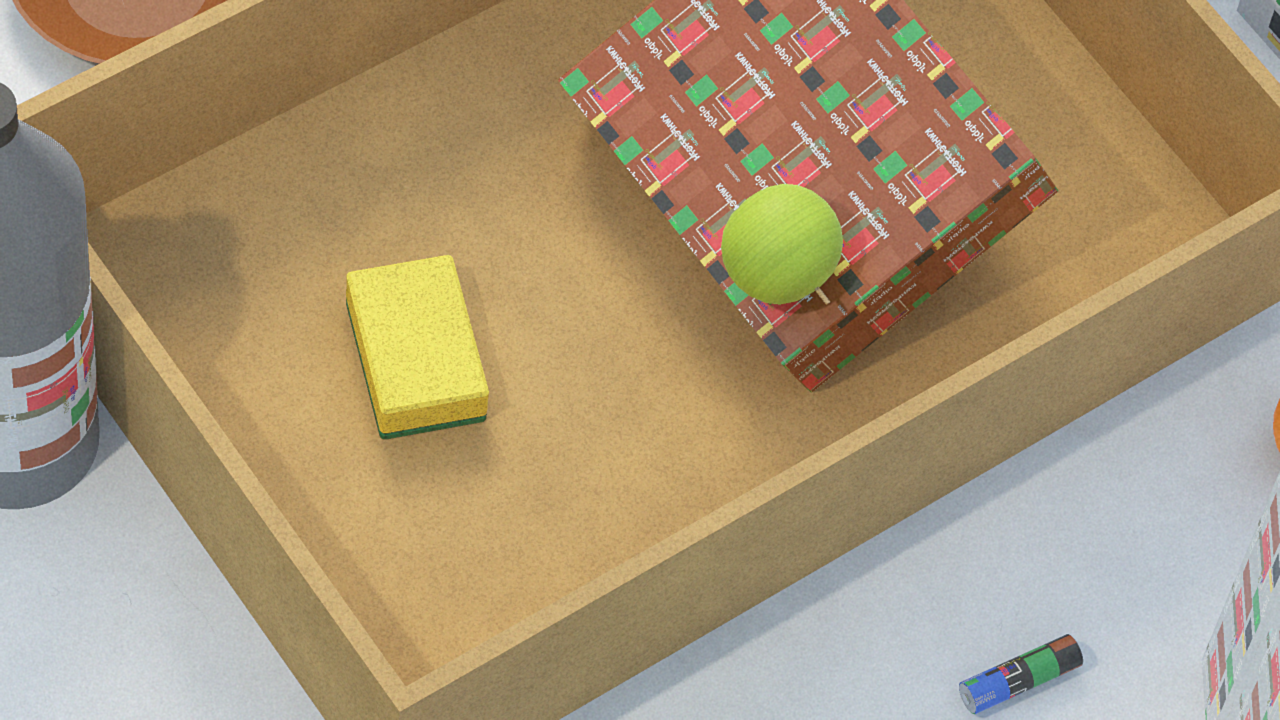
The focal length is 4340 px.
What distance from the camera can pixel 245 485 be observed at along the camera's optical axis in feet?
7.042

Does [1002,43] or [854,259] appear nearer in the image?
[854,259]

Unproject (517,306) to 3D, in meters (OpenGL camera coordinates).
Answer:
(-0.066, 0.029, -2.349)

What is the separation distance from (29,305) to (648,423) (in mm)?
377

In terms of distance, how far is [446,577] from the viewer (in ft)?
7.418

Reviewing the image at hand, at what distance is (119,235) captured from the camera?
235.3cm

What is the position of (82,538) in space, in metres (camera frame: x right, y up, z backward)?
(-0.291, -0.093, -2.260)

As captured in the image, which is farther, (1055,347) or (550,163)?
(550,163)

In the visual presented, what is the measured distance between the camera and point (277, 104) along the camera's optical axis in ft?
7.843

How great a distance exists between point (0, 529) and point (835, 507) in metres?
0.435

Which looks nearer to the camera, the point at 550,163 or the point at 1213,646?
the point at 1213,646

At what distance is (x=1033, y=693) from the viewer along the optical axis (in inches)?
88.81

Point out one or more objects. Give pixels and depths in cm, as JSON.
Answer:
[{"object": "sponge", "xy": [416, 347], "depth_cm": 229.6}]

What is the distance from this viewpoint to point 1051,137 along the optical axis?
7.982 ft

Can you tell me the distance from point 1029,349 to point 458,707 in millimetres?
350

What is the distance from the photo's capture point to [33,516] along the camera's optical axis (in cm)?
226.4

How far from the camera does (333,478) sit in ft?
7.500

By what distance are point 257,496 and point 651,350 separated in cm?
28.7
